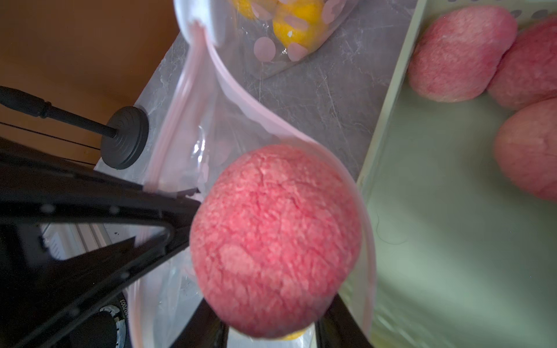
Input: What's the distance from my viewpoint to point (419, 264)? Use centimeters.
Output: It's 17.3 centimeters away.
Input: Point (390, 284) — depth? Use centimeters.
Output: Roughly 17.9 centimeters from the viewpoint.
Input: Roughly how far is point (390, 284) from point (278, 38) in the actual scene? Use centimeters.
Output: Looks like 26.9 centimeters.
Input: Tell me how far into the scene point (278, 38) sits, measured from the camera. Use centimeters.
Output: Depth: 23.2 centimeters.
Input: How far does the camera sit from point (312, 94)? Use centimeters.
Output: Its depth is about 24.7 centimeters.
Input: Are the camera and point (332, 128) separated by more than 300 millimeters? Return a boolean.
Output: False
